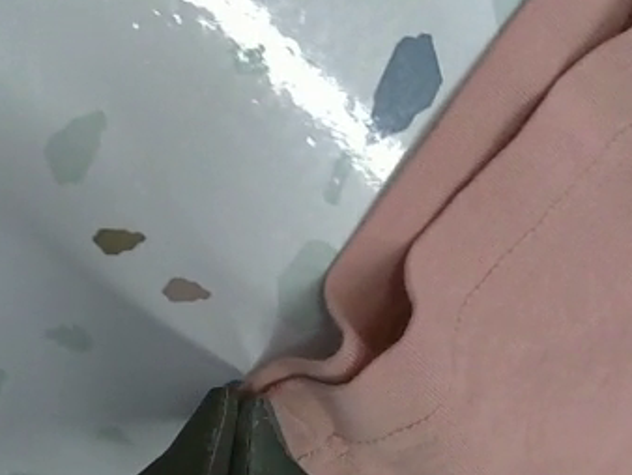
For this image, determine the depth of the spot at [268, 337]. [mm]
Around 148mm.
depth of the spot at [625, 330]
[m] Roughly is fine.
The spot at [625, 330] sits about 0.18m away.
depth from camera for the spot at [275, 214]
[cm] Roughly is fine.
Somewhere near 14cm.
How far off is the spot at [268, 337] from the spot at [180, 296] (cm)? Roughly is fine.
Roughly 2cm in a straight line.
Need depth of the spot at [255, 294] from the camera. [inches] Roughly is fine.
About 6in.
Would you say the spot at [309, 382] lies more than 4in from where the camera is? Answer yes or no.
Yes
